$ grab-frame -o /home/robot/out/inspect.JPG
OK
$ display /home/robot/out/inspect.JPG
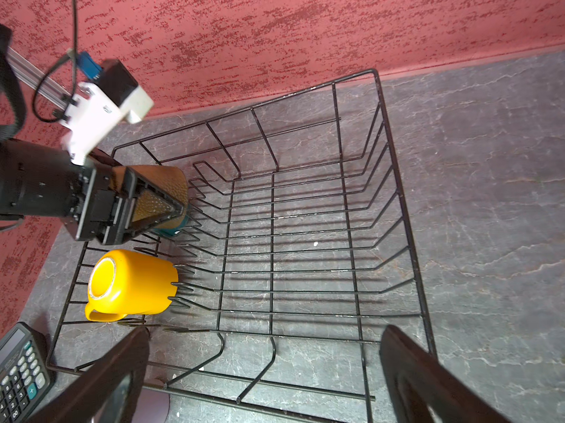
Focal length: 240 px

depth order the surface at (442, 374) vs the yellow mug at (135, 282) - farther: the yellow mug at (135, 282)
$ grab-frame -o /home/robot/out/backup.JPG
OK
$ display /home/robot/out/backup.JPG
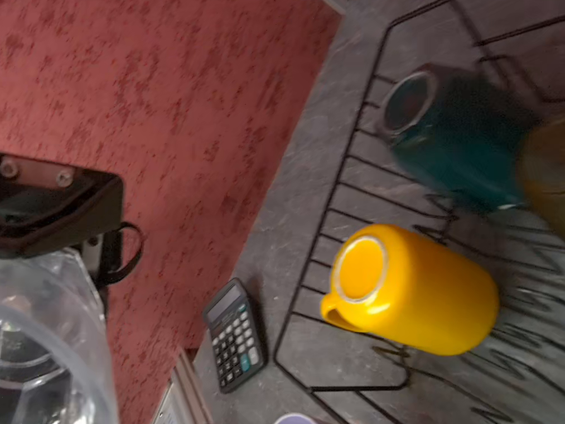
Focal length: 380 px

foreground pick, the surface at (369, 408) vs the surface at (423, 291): the surface at (423, 291)
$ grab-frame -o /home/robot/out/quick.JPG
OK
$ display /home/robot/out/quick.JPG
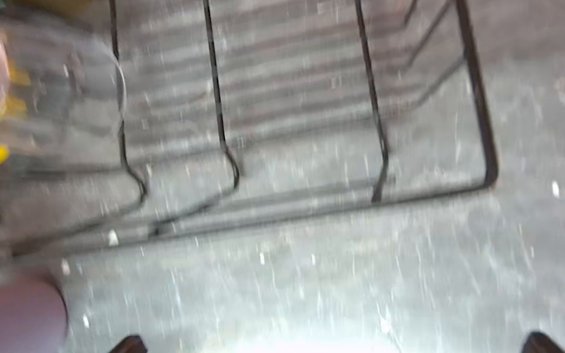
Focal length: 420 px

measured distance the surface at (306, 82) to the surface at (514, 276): 0.187 m
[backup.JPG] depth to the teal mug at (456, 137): 0.302 m
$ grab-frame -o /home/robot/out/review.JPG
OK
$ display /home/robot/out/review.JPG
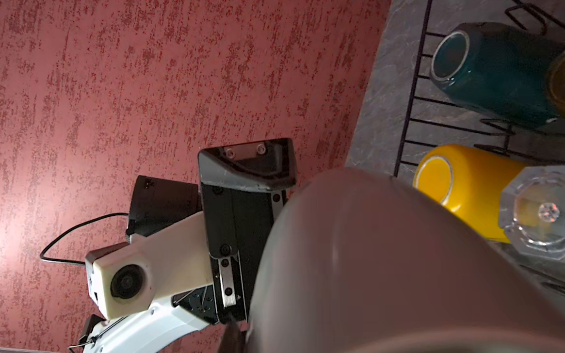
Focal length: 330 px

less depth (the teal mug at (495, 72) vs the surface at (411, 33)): the teal mug at (495, 72)
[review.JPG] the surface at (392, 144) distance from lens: 0.622 m
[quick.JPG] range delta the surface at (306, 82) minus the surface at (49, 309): -0.053 m
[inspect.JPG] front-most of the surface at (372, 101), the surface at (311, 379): the surface at (311, 379)
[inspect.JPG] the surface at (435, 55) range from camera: 0.412 m
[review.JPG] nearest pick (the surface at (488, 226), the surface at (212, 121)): the surface at (488, 226)
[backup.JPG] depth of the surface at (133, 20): 0.599 m
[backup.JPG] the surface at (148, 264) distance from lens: 0.702 m
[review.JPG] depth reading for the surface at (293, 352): 0.062 m
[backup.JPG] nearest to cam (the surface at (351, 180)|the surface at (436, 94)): the surface at (436, 94)
